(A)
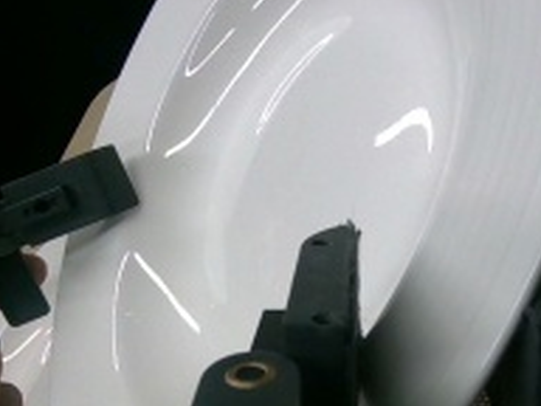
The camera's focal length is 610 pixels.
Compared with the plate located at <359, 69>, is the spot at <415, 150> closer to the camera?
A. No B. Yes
B
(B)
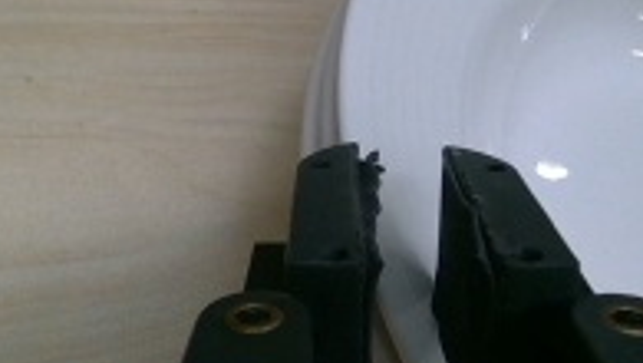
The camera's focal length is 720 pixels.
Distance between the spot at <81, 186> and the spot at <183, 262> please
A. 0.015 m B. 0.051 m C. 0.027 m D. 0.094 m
C
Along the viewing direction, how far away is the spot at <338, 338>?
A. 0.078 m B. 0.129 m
A
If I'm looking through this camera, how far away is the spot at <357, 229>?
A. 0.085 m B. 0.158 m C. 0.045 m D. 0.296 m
A
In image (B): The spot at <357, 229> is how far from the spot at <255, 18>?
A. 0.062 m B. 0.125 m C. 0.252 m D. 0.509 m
B
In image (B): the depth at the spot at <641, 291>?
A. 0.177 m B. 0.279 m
A
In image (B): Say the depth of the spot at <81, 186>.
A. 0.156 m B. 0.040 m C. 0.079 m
A
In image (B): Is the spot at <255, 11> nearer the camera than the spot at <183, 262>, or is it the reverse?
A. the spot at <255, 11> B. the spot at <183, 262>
B
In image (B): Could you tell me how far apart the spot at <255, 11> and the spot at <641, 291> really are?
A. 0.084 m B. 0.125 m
B
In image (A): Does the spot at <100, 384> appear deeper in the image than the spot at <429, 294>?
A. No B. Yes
B
